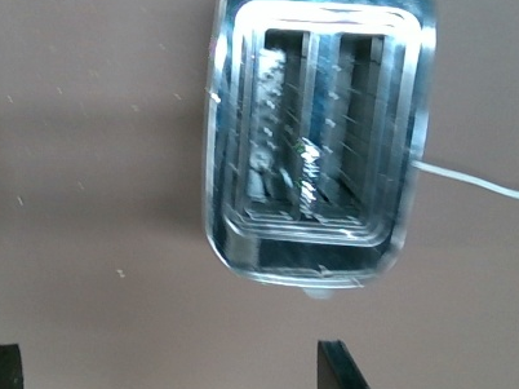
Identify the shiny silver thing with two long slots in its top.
A toaster

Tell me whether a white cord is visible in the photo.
Yes, it is.

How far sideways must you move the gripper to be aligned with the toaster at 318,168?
0.097m to the right

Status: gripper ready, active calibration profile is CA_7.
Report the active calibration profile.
CA_7

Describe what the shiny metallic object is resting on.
The shiny metallic object is on a plain brown surface.

